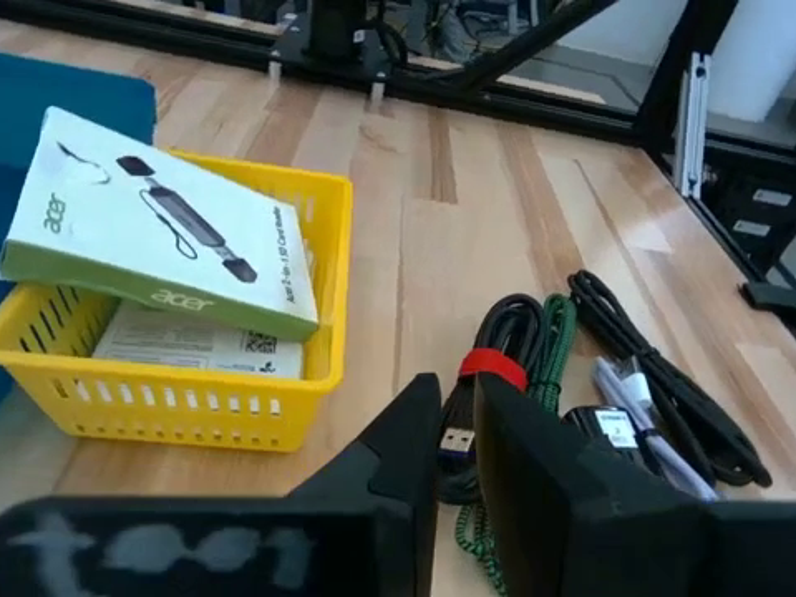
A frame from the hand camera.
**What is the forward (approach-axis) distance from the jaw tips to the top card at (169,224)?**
11.7 centimeters

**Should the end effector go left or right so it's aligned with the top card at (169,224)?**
Left

